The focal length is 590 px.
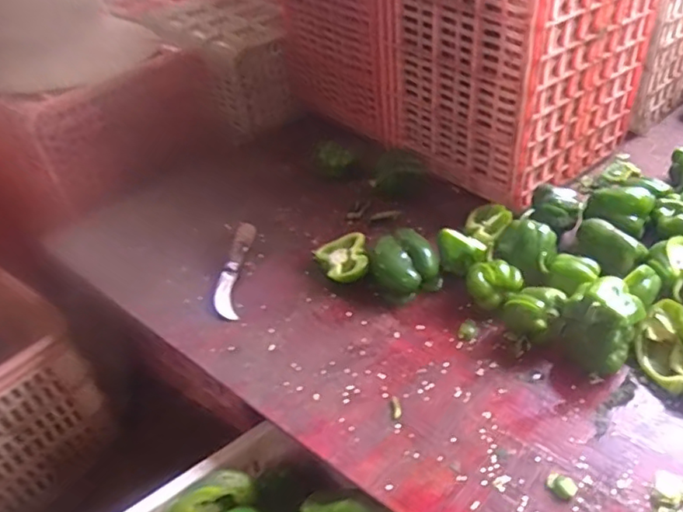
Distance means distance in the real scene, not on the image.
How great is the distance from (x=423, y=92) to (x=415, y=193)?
16.9 centimetres

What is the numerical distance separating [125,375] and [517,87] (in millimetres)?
878

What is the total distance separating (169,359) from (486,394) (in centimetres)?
72.6

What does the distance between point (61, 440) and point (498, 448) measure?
2.778ft

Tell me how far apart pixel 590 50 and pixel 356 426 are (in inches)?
26.24

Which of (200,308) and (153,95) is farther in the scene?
(153,95)

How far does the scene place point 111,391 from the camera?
1.165 metres

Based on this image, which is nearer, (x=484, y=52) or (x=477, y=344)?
(x=477, y=344)

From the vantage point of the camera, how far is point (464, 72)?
3.006ft

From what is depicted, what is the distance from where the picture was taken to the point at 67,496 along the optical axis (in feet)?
3.841

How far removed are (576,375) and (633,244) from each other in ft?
0.707

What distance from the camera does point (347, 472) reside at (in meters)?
0.611

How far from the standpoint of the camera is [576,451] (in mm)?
592

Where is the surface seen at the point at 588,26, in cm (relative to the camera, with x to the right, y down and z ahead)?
(36.6, -33.8, 85.0)

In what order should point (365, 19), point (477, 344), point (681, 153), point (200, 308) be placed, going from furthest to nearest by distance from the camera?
1. point (365, 19)
2. point (681, 153)
3. point (200, 308)
4. point (477, 344)

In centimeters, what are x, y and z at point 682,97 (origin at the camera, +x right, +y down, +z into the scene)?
(75.7, -35.4, 123.4)

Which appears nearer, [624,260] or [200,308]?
[624,260]

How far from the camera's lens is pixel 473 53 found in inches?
34.65

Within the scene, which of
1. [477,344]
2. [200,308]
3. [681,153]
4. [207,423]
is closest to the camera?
[477,344]

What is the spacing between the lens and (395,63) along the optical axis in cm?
104.3

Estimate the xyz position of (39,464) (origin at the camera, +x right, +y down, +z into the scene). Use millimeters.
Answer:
(-526, 374, 1110)

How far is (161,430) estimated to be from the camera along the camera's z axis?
1.231 metres

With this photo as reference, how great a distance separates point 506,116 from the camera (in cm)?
87.8
